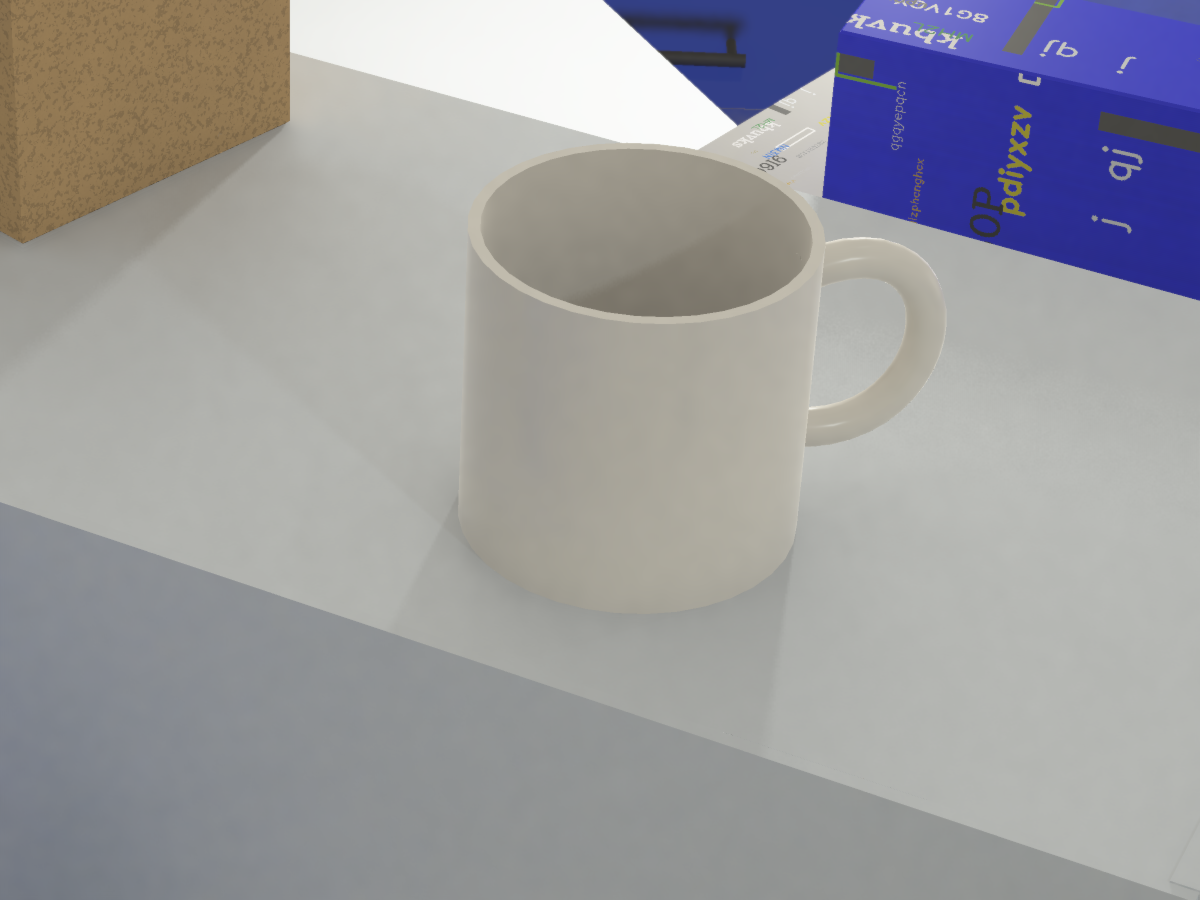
Operator: For the log: distance between the mug at x=656, y=407 and the spot at pixel x=317, y=613?
Robot: Roughly 0.097 meters.
Operator: In the actual world, the spot at pixel x=382, y=43 is how far from the spot at pixel x=970, y=17?
Robot: Roughly 0.645 meters.
Operator: Is the mug at x=656, y=407 less than 1 meter out from the lens? (yes/no)
Robot: Yes.
Operator: hey which is further back, the spot at pixel x=749, y=759 or the spot at pixel x=970, y=17
Robot: The spot at pixel x=970, y=17.
Operator: Which one is more in the foreground, the spot at pixel x=317, y=613 or the spot at pixel x=825, y=217?
Robot: The spot at pixel x=317, y=613.
